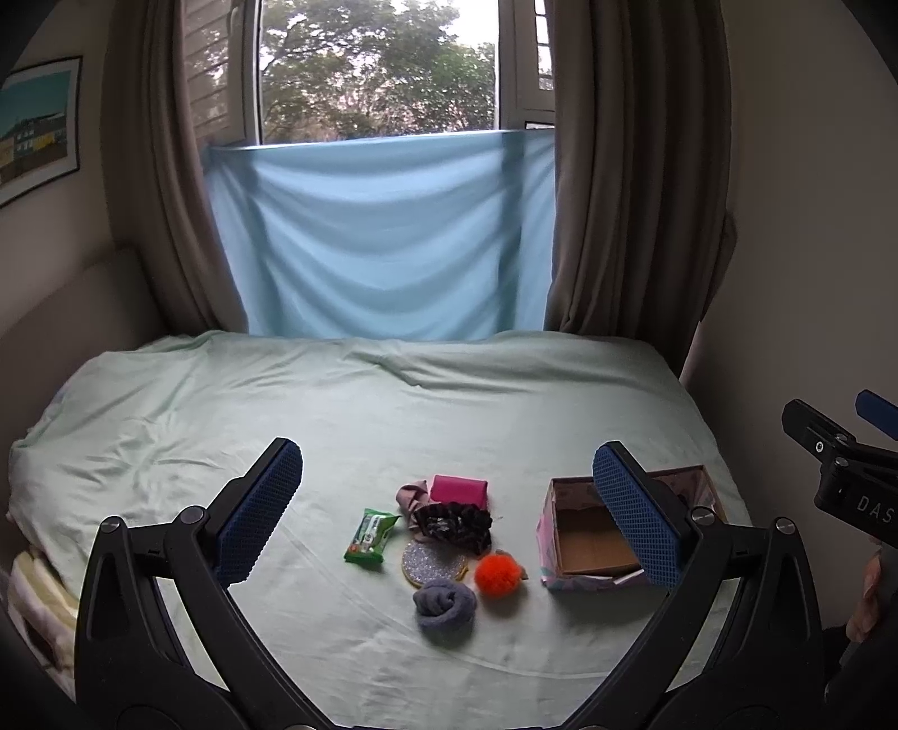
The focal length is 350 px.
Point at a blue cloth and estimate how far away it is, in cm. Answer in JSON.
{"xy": [425, 237], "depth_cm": 104.0}
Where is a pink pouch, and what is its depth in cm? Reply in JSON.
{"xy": [447, 487], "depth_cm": 56.5}
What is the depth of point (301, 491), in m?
0.578
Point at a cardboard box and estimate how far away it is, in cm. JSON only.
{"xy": [584, 553], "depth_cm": 46.4}
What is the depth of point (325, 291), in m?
1.135
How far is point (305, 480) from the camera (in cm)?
60.0
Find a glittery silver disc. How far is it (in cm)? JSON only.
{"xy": [425, 561], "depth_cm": 47.2}
